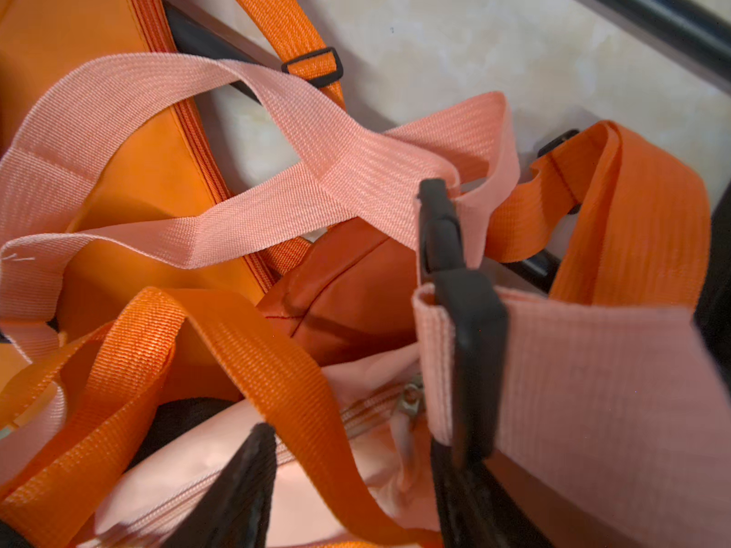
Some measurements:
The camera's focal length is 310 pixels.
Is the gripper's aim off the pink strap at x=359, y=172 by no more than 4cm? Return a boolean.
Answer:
False
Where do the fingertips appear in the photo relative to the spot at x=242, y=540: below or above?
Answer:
Above
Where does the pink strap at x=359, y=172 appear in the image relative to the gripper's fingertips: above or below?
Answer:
Above
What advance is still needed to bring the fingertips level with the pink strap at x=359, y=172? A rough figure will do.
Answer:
~9cm
